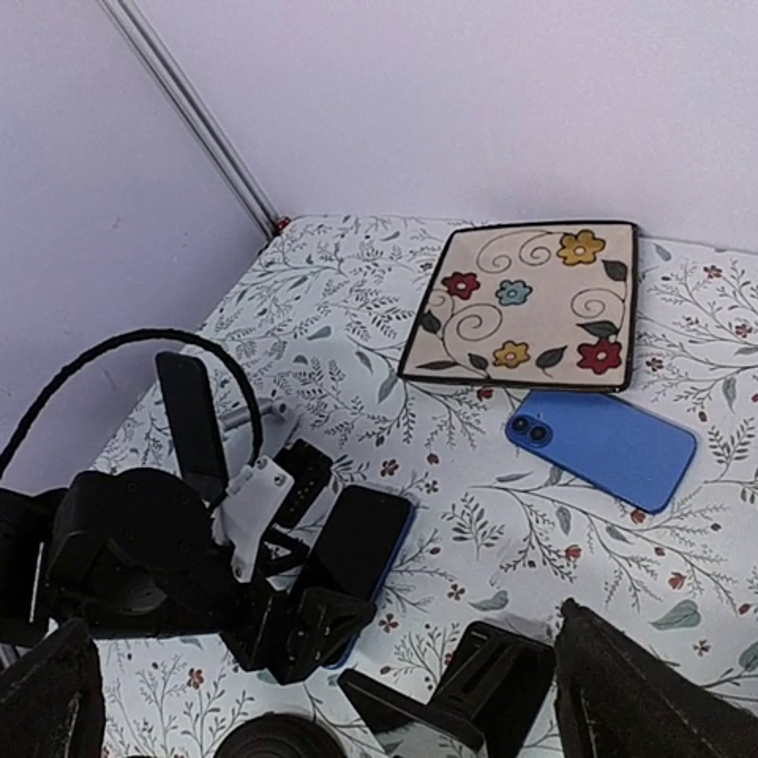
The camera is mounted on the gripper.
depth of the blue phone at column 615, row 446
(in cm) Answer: About 35.7 cm from the camera.
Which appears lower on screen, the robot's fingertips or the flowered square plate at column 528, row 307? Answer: The robot's fingertips are lower in the frame.
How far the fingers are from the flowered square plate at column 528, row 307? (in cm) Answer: 44.3 cm.
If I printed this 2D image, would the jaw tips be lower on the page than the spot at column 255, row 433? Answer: Yes.
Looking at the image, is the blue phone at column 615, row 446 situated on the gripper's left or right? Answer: Easy: right.
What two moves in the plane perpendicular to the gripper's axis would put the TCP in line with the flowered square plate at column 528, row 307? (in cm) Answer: It's 19.4 cm to the right and 5.6 cm down.
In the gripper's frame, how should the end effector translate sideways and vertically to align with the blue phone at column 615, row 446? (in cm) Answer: The alignment correction needed for the blue phone at column 615, row 446 in the tool frame is 21.8 cm to the right and 11.1 cm down.
